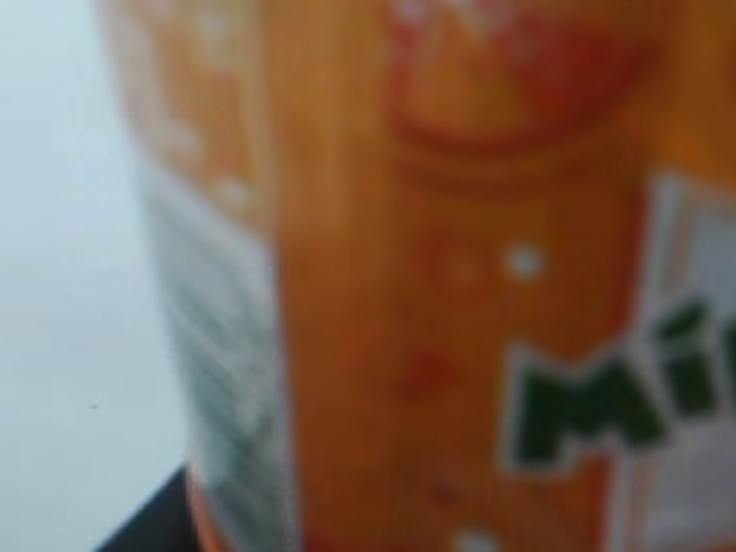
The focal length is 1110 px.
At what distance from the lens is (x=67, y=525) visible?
20.6cm

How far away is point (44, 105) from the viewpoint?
0.290 m

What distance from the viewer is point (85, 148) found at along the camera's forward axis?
0.278m

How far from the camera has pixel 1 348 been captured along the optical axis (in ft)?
0.768

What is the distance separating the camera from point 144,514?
104 millimetres

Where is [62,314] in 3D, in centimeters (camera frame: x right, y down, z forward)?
(-6.2, 0.7, 24.0)

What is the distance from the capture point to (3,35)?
1.021 feet

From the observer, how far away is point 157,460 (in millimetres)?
215

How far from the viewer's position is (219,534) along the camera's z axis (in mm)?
102

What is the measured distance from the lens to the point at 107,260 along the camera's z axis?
0.251 m

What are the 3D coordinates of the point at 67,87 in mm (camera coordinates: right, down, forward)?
(-77, -49, 294)

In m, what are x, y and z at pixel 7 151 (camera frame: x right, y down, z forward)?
(-0.085, -0.030, 0.278)
